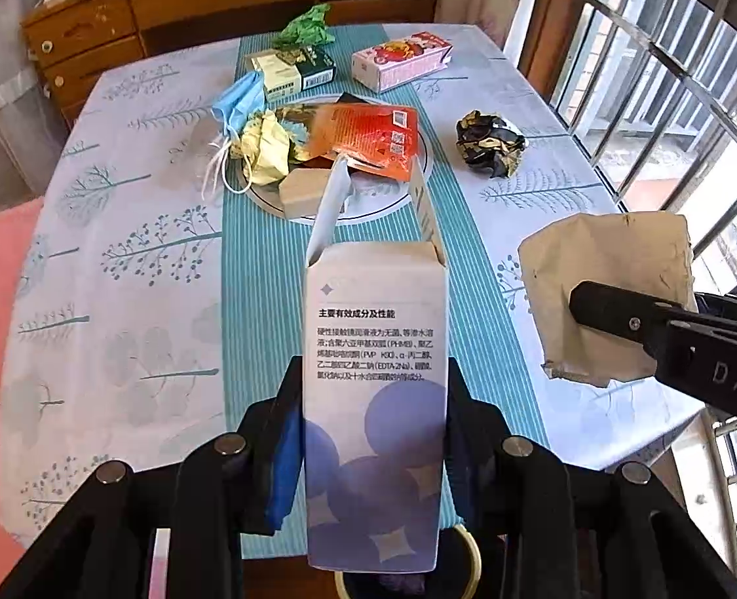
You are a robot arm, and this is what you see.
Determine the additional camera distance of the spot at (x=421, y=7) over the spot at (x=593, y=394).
around 0.618 metres

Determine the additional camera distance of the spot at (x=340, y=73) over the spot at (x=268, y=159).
around 0.133 metres

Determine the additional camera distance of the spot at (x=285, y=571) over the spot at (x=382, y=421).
around 0.646 metres

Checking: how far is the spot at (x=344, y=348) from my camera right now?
around 0.096 metres

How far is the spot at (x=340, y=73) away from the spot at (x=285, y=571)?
around 0.955 metres

